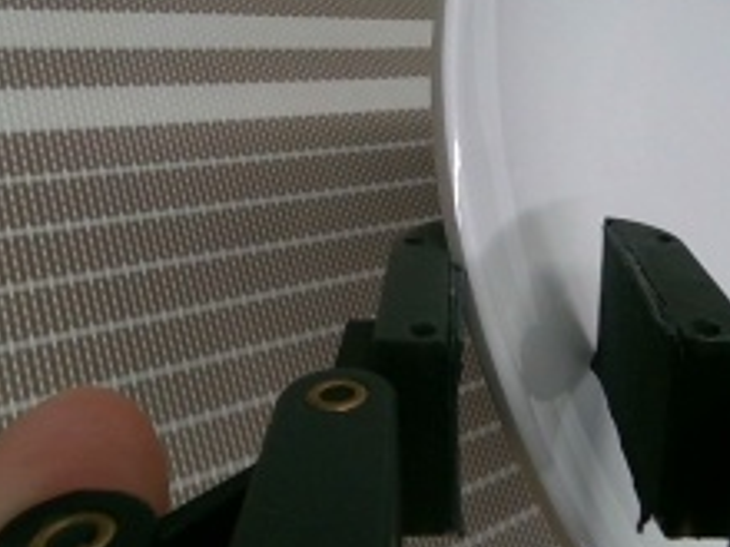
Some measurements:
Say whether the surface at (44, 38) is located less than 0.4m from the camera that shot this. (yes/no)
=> Yes
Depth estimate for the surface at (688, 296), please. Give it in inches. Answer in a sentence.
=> The z-distance from the camera to the surface at (688, 296) is 3.0in.
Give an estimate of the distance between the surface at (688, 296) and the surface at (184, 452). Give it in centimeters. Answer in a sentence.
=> distance from the surface at (688, 296) to the surface at (184, 452) is roughly 12.8cm
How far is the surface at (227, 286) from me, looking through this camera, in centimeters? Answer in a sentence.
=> The surface at (227, 286) sits 18.8cm from the camera.
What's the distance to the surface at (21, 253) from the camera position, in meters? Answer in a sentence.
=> The depth of the surface at (21, 253) is 0.172m.
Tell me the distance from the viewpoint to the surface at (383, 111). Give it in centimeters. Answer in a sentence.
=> The estimated depth of the surface at (383, 111) from the camera is 22.5cm.
